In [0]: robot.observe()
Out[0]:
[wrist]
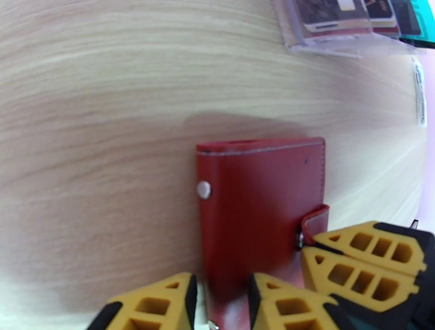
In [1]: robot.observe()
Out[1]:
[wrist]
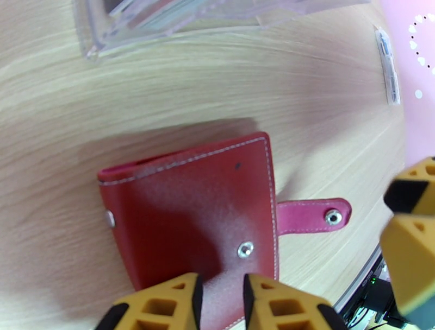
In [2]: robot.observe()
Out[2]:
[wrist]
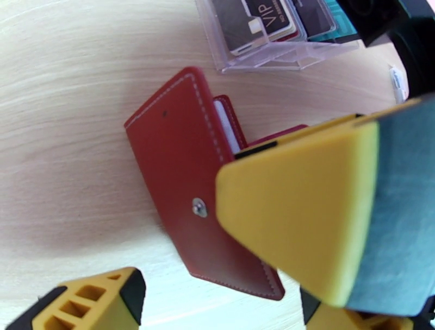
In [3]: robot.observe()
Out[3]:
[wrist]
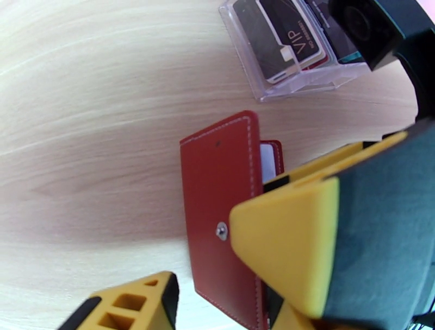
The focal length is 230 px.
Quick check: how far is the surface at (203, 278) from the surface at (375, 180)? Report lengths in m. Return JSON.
{"result_m": 0.12}
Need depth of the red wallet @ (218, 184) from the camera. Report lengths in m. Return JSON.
{"result_m": 0.11}
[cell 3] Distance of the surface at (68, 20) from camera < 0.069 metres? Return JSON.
{"result": false}
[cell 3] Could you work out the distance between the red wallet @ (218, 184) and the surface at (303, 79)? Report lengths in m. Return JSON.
{"result_m": 0.11}
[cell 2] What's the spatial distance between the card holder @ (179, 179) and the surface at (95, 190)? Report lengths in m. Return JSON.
{"result_m": 0.07}
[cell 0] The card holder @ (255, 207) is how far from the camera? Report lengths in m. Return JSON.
{"result_m": 0.09}
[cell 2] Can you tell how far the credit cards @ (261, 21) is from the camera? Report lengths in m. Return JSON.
{"result_m": 0.13}
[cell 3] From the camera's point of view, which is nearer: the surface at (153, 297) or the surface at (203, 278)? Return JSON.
{"result": "surface at (153, 297)"}
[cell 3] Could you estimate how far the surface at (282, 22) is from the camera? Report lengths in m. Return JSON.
{"result_m": 0.14}
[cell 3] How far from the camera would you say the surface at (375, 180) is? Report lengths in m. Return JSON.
{"result_m": 0.04}
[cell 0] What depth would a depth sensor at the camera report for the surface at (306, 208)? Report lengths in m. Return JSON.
{"result_m": 0.11}
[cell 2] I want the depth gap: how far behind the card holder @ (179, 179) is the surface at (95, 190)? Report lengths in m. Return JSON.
{"result_m": 0.02}
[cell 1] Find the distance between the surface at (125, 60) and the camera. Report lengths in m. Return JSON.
{"result_m": 0.07}
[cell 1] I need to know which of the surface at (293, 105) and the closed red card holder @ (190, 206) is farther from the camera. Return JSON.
{"result": "surface at (293, 105)"}
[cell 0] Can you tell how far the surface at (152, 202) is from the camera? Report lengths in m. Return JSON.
{"result_m": 0.08}
